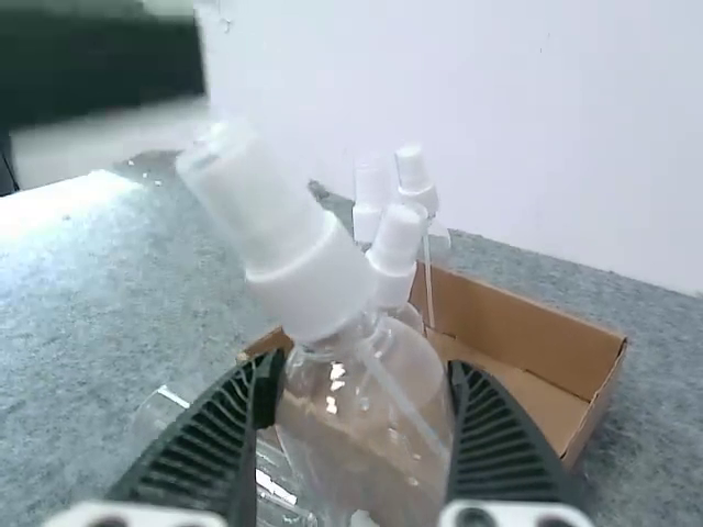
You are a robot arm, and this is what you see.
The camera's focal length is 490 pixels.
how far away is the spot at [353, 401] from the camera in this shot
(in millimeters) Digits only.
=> 107
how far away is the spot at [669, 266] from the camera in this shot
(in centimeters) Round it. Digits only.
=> 42
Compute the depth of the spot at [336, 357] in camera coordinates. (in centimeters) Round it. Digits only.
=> 11
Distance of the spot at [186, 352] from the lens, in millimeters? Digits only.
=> 342
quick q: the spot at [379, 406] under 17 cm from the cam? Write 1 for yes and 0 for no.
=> 1
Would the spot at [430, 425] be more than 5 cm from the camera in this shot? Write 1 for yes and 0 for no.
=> 1
